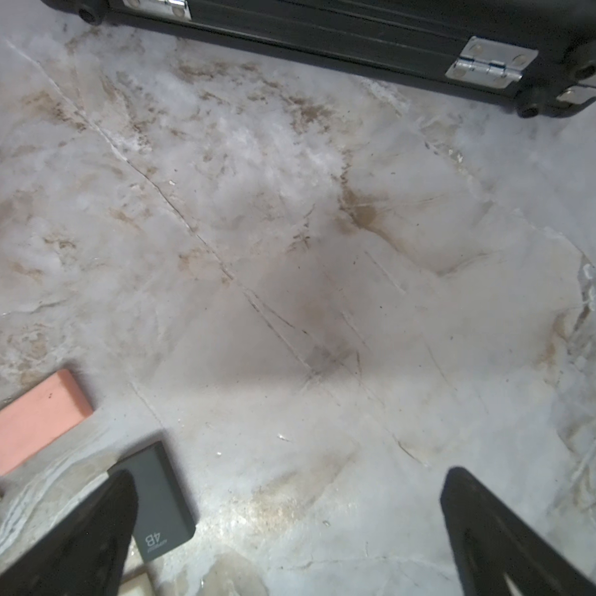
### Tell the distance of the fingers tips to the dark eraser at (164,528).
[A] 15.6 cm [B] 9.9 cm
B

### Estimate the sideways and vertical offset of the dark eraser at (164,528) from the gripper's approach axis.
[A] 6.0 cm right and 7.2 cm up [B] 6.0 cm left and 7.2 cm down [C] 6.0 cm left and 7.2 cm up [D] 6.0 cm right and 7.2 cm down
B

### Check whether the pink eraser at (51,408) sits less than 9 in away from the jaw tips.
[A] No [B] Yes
B

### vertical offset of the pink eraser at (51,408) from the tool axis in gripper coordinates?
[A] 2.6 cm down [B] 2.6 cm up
A

